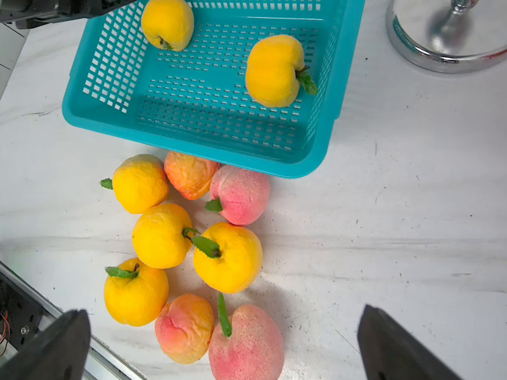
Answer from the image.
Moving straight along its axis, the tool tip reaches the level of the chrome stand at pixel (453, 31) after 29 cm.
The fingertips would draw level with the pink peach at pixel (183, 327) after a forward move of 14 cm.
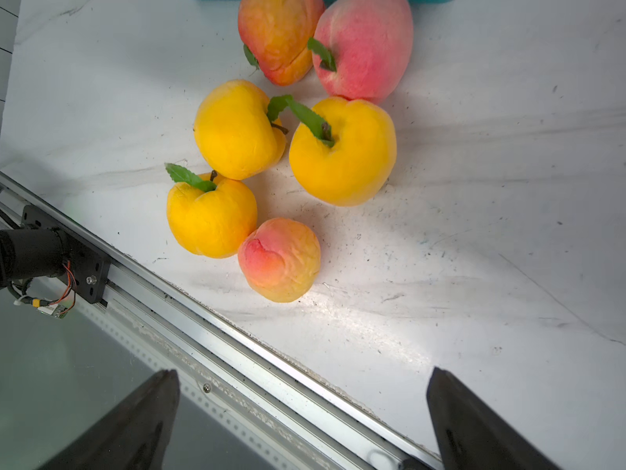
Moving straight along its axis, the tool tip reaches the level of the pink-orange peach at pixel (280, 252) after 11 cm.
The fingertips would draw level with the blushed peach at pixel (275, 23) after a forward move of 18 cm.
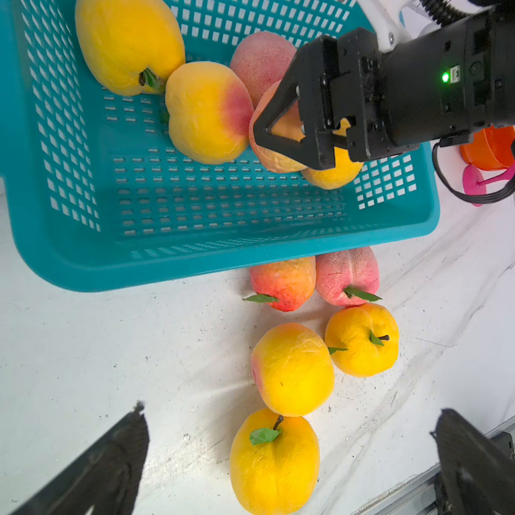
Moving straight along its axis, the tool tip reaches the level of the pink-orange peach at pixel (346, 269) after 19 cm.
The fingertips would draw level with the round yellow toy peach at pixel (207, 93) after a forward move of 20 cm.
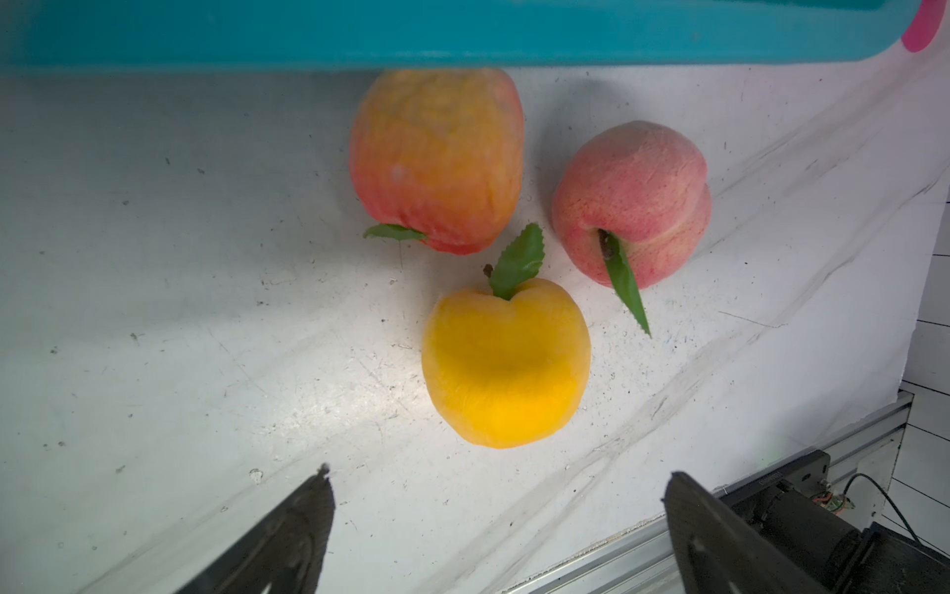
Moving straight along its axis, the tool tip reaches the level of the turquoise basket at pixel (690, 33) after 3 cm.
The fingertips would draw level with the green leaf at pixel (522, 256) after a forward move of 7 cm.
